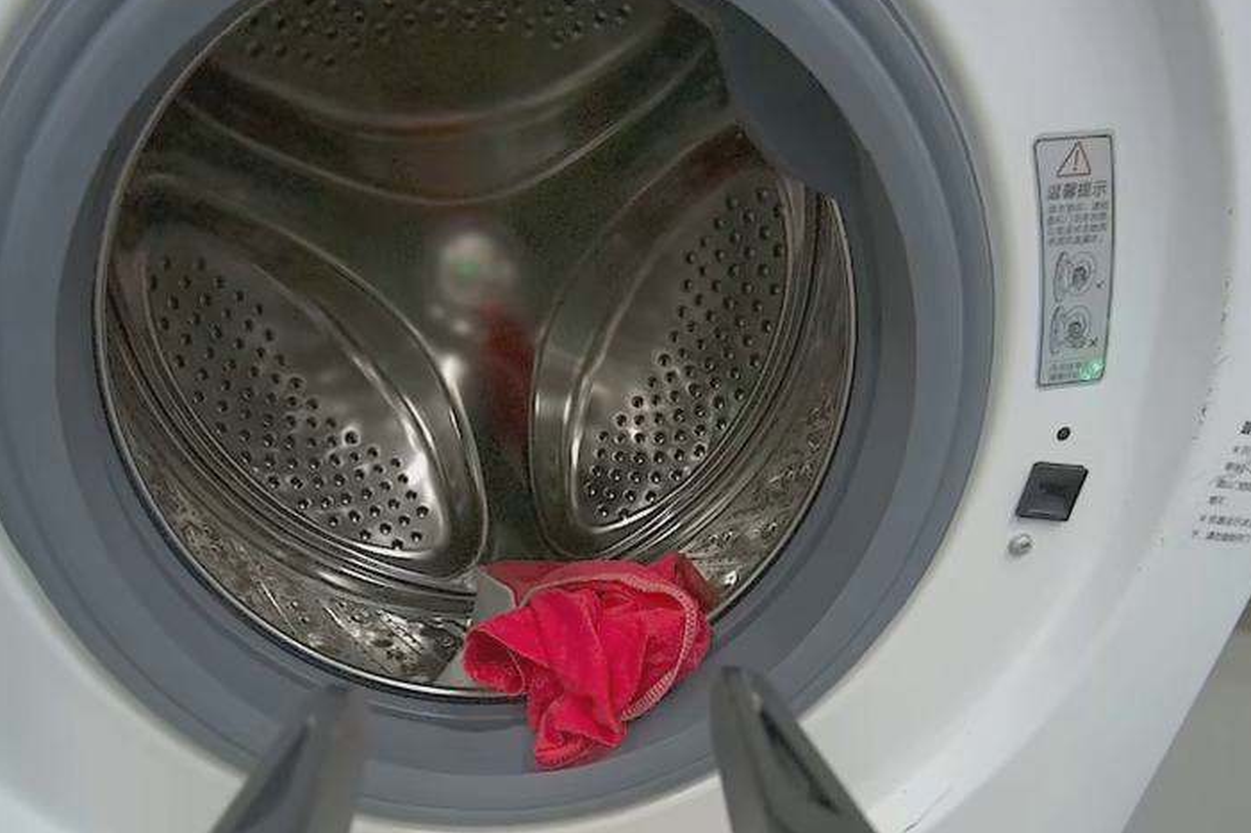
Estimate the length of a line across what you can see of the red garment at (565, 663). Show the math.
Actual size ≈ 9.7 cm
Edges: (466, 668), (702, 657)
Size in the image = √((702 - 466)² + (668 - 657)²) = 236 px
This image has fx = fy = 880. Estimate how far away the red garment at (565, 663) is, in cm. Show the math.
Depth = focal length · actual size / size in the image = 880 · 9.7 / 236 = 36.2 cm
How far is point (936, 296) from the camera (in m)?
0.27
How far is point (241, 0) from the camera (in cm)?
21.2
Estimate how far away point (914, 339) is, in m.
0.28
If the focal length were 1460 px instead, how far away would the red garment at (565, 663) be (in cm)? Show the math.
Depth = focal length · actual size / size in the image = 1460 · 9.7 / 236 = 60.0 cm
